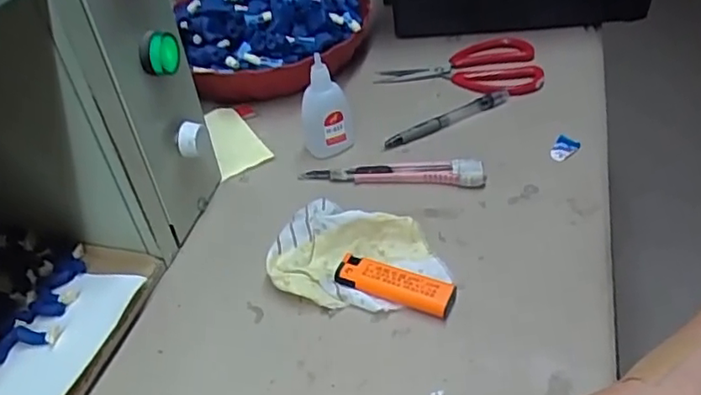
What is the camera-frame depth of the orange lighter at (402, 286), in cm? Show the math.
Opposite edges: (338, 265), (453, 303)
True span parallel to the image plane ≈ 8.2 cm
Span in pixels = sqrt((453 - 338)^2 + (303 - 265)^2) = 121 px
Focal length ≈ 610 px
Depth = focal length * true span / span in pixels = 610 * 8.2 / 121 = 41.3 cm
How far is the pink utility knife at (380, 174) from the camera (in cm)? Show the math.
Opposite edges: (300, 175), (485, 175)
True span parallel to the image plane ≈ 15.4 cm
Span in pixels = 485 - 300 = 185 px
Depth = focal length * true span / span in pixels = 610 * 15.4 / 185 = 50.8 cm
